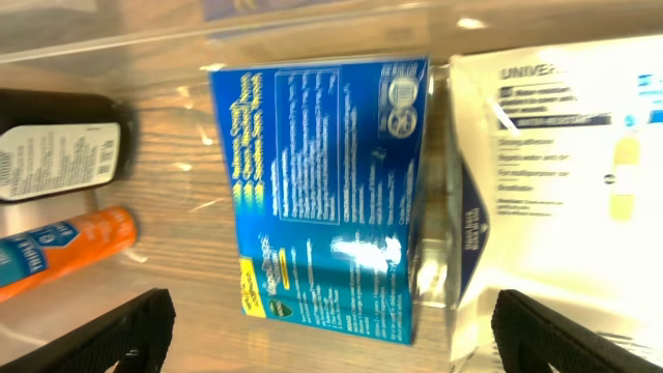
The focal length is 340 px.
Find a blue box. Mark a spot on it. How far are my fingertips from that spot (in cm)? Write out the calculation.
Where the fingertips would meet: at (327, 308), depth ≈ 9.5 cm
Blue box: at (321, 119), depth ≈ 11.5 cm
Forward = object depth − fingertip depth = 11.5 − 9.5 = 2.0 cm
Right of the fingertips ≈ -0.2 cm
Down from the fingertips ≈ -5.7 cm
Total distance = √(forward² + right² + down²) = √(2.0² + (-0.2)² + (-5.7)²) = 6.0 cm
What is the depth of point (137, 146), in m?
0.20
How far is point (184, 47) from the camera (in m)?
0.17
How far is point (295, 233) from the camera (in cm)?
12.5
